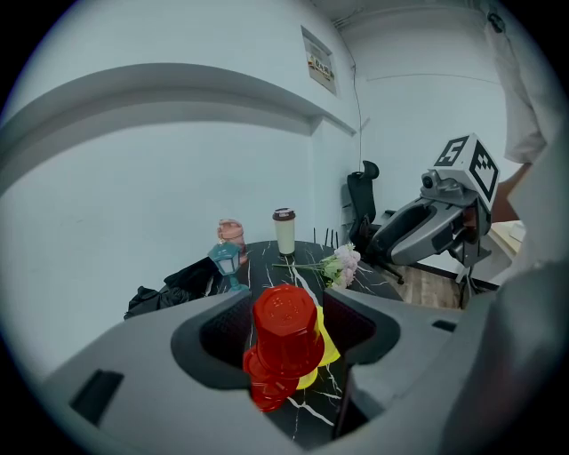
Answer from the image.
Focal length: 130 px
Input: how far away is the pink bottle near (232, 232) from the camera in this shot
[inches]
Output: About 18.5 in from the camera.
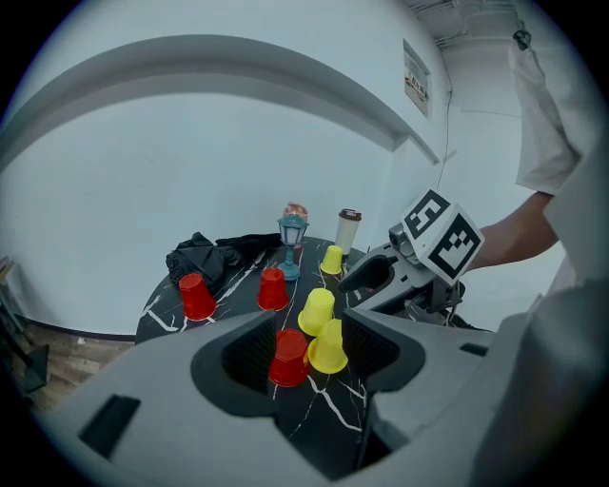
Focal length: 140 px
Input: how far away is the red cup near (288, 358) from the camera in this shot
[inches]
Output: About 5.7 in from the camera.
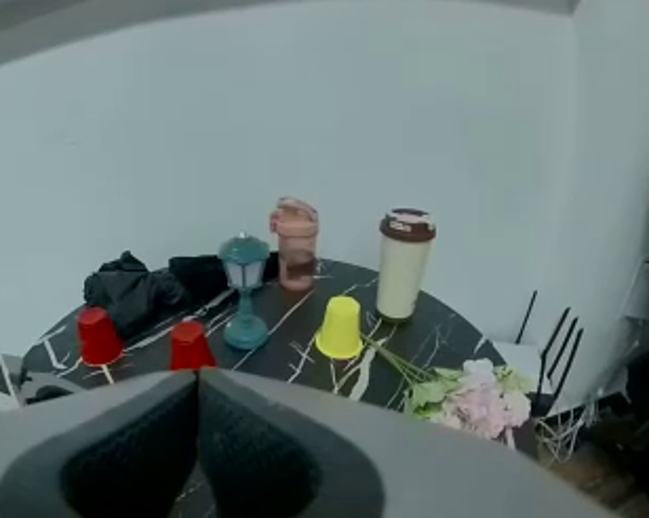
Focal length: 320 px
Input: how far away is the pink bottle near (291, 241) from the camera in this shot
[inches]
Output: About 24.9 in from the camera.
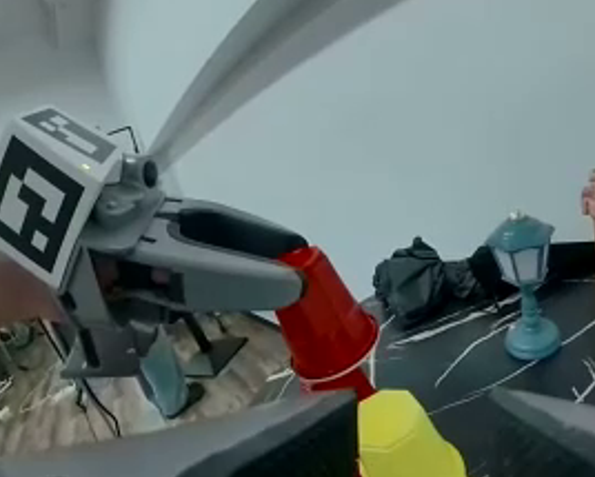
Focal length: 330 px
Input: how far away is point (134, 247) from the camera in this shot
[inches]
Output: About 7.4 in from the camera.
